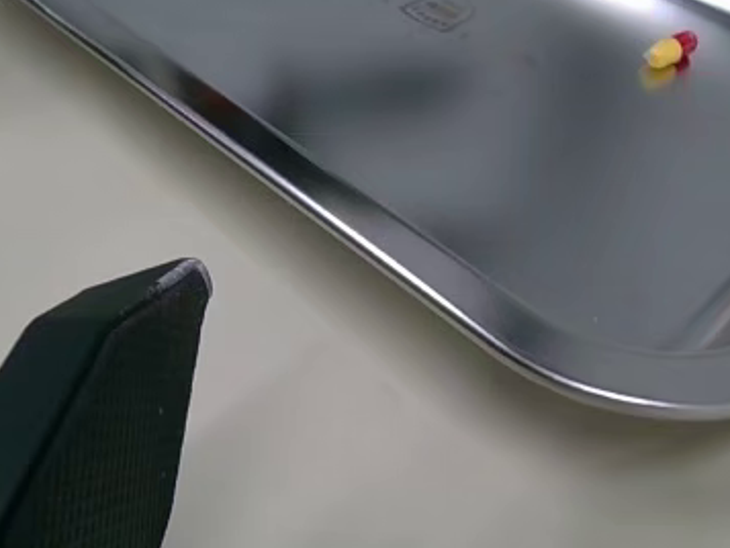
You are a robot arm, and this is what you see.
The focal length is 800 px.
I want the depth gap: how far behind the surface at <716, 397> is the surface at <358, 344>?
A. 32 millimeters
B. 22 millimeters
A. 32 millimeters
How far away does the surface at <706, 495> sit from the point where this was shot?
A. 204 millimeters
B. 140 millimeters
B. 140 millimeters
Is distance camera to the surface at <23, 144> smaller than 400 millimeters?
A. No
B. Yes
B. Yes
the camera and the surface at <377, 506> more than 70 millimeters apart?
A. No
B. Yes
B. Yes
